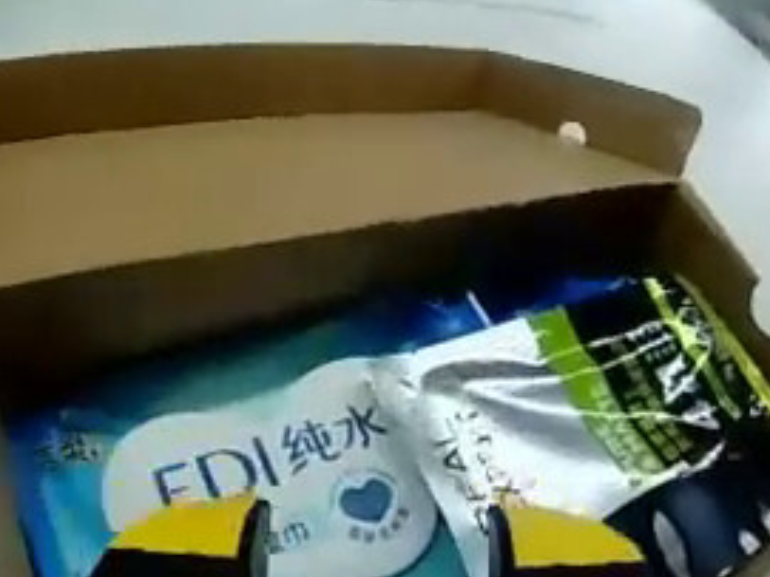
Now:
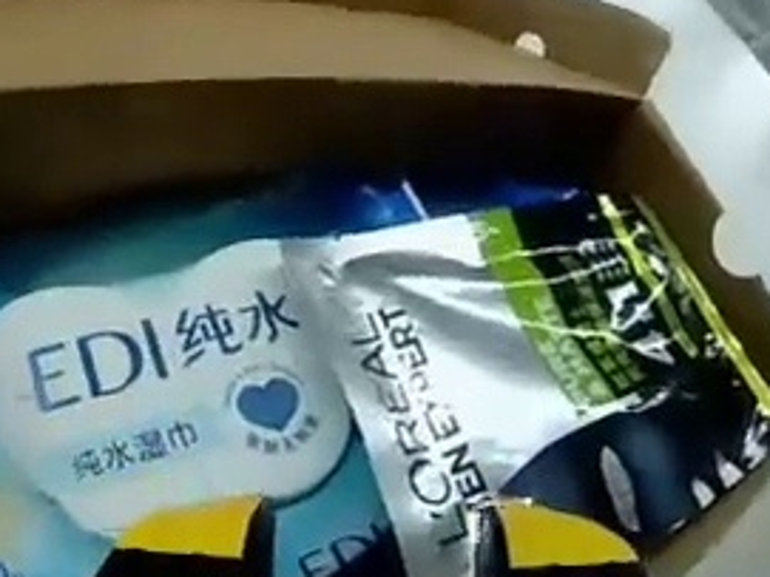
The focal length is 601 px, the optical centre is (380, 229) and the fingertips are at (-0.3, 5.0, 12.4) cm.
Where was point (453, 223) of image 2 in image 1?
[514, 326]
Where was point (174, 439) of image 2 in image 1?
[289, 536]
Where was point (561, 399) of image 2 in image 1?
[616, 473]
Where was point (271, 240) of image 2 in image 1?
[356, 358]
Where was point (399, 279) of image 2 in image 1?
[469, 384]
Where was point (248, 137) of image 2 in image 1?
[326, 270]
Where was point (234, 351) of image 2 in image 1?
[333, 458]
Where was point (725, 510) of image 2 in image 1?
out of view
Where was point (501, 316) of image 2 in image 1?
[561, 409]
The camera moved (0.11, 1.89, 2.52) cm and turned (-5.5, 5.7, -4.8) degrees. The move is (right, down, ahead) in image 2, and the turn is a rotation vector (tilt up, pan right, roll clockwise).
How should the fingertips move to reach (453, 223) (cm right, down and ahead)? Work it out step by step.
Match in image 1: (514, 326)
Lens distortion: small
Corrected for the turn = (514, 326) rotated by (5.5, -5.7, 4.8) degrees = (445, 275)
Parallax in y = 275 − 223 = 52 px
Pixels from centre = 275 − 229 = 46 px
Depth = (focal length × move down − pixels from centre × move ahead) ÷ parallax = (601 × 1.89 − 46 × 2.52) ÷ 52 = (1135.89 − 115.92) ÷ 52 = 1019.97 ÷ 52 = 19.6 cm
Right of the camera = (x − centre x) × depth ÷ focal length = (453 − 380) × 19.6 ÷ 601 = 2.4 cm
Down from the camera = (y − centre y) × depth ÷ focal length = (223 − 229) × 19.6 ÷ 601 = -0.2 cm
From the fingertips = (right, down, depth) − fingertips = (2.4, -0.2, 19.6) − (-0.3, 5.0, 12.4) = (2.7, -5.2, 7.2) cm
Between the fingers? no
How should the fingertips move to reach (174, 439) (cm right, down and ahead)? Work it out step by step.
Match in image 1: (289, 536)
Lens distortion: too large to triangulate
Depth ≈ 13.4 cm
Right of the camera ≈ -5.0 cm
Down from the camera ≈ 5.1 cm
From the fingertips = (right, down, depth) − fingertips = (-5.0, 5.1, 13.4) − (-0.3, 5.0, 12.4) = (-4.7, 0.1, 1.0) cm
Between the fingers? maybe
